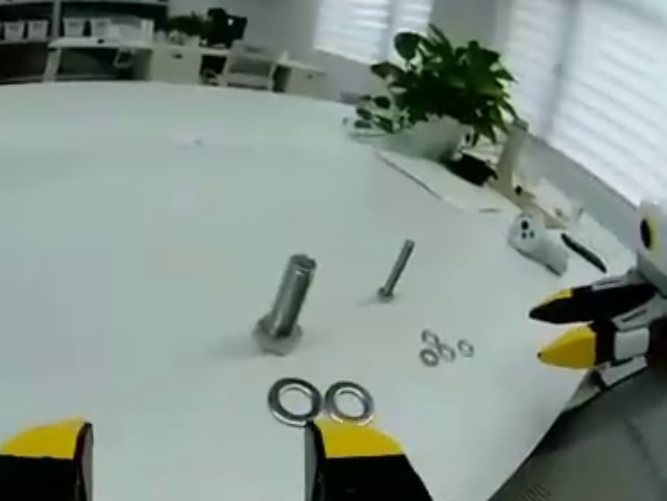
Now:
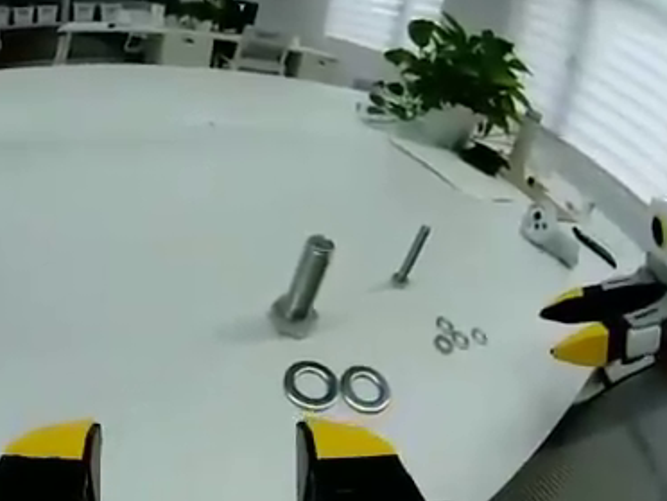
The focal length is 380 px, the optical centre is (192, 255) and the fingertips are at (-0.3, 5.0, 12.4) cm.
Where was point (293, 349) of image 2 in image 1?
[277, 366]
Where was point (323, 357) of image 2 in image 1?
[307, 373]
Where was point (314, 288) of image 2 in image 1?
[297, 305]
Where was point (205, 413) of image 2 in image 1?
[192, 430]
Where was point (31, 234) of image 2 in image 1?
[19, 254]
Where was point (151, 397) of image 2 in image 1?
[140, 413]
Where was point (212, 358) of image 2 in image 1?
[198, 375]
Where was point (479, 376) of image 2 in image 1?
[466, 387]
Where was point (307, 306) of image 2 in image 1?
[291, 323]
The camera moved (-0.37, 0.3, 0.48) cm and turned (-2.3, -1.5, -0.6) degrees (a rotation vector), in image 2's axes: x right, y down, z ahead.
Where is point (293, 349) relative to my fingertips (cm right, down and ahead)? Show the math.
Match in image 1: (277, 366)
Lens distortion: small
Corrected for the turn = (277, 366) rotated by (2.3, 1.5, 0.6) degrees = (285, 351)
Parallax in x = 285 - 293 = -8 px, too small to triangulate
Estimated depth: about 24.0 cm
Right of the camera: about 6.6 cm
Down from the camera: about 6.2 cm
Offset = (right, down, depth) - fingertips = (6.6, 6.2, 24.0) - (-0.3, 5.0, 12.4) = (6.9, 1.2, 11.6) cm
Between the fingers? no
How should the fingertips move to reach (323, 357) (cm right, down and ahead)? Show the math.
Match in image 1: (307, 373)
Lens distortion: small
Corrected for the turn = (307, 373) rotated by (2.3, 1.5, 0.6) degrees = (315, 359)
Parallax in x = 315 - 323 = -8 px, too small to triangulate
Estimated depth: about 23.7 cm
Right of the camera: about 8.7 cm
Down from the camera: about 6.7 cm
Offset = (right, down, depth) - fingertips = (8.7, 6.7, 23.7) - (-0.3, 5.0, 12.4) = (9.0, 1.7, 11.3) cm
Between the fingers? no
